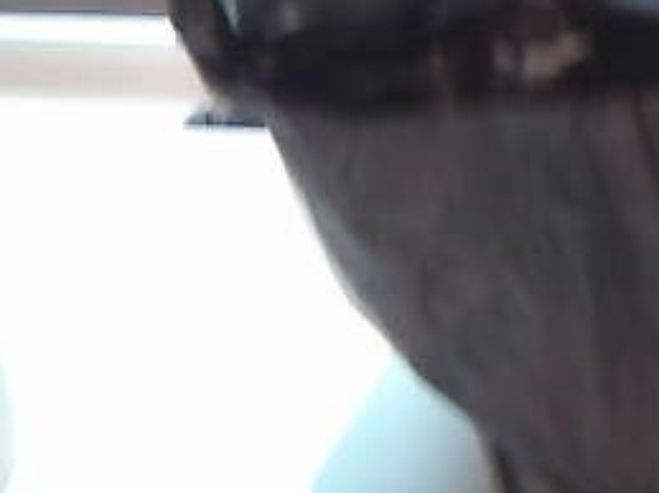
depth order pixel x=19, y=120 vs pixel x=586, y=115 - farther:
Pixel x=19, y=120.
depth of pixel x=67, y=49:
86.7 cm.
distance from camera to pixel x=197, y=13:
18.5 cm.
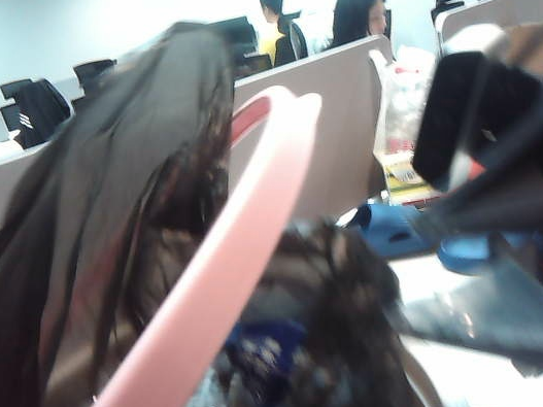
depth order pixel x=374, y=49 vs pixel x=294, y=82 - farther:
Pixel x=374, y=49.
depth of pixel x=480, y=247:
76.0 cm.
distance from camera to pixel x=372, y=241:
82.2 cm.
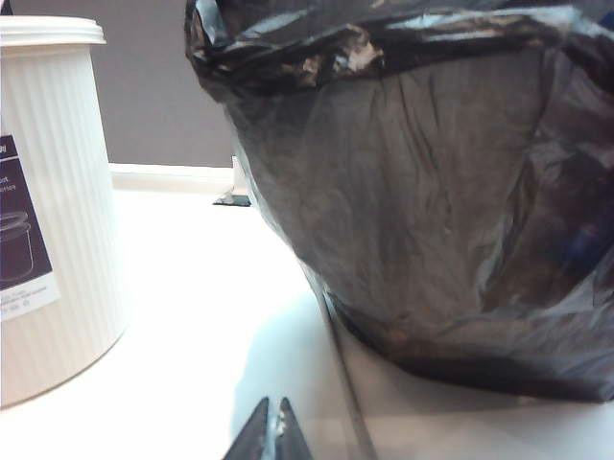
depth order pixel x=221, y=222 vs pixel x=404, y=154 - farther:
Pixel x=221, y=222.
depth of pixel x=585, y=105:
13.4 cm.
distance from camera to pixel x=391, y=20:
13.6 cm.
